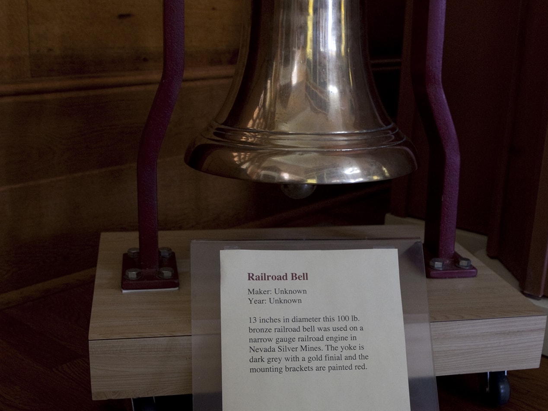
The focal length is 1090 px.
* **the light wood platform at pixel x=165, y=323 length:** 0.6 m
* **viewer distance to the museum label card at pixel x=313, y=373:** 1.3 m
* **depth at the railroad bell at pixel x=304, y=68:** 1.4 m
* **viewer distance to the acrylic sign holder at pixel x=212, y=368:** 1.3 m
